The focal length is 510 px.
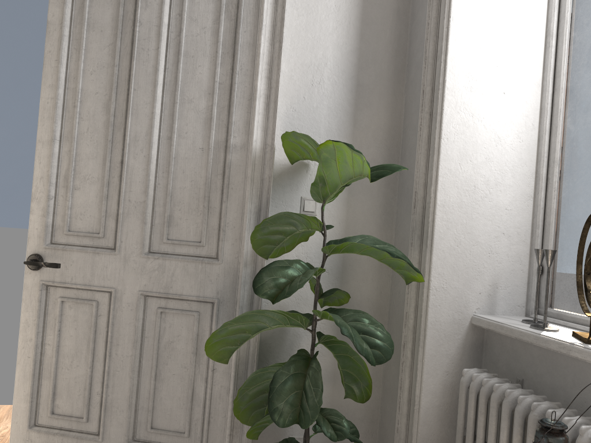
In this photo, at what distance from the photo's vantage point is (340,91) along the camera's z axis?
2.35 m

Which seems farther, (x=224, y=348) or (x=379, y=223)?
(x=379, y=223)

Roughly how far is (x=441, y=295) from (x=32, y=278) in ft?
6.09

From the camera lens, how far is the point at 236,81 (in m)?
2.27

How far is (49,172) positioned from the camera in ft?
7.87

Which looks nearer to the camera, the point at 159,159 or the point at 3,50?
the point at 159,159

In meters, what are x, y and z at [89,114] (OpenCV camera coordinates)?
(-0.97, -0.52, 2.41)

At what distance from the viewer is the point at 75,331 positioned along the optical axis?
2.38 m

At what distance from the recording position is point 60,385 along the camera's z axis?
2.39m

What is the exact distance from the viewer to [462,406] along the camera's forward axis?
6.35 feet

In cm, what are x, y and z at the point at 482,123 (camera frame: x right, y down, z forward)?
(78, -43, 212)

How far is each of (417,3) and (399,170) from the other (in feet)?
3.89

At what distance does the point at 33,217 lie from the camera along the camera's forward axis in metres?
2.41

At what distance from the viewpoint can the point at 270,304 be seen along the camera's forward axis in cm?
227

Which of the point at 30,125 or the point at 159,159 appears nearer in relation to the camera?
the point at 159,159

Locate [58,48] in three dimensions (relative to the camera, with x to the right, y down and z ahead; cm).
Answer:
(-112, -84, 242)

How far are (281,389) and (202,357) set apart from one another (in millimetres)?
653

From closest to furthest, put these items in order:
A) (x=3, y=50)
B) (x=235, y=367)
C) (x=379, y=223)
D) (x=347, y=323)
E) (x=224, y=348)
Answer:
(x=347, y=323) → (x=224, y=348) → (x=235, y=367) → (x=379, y=223) → (x=3, y=50)

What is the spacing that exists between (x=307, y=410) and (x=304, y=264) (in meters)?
0.51

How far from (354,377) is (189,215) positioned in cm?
101

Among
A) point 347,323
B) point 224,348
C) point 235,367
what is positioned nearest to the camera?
point 347,323

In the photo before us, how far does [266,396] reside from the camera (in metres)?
2.09

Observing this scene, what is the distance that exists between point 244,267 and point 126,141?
2.62 ft
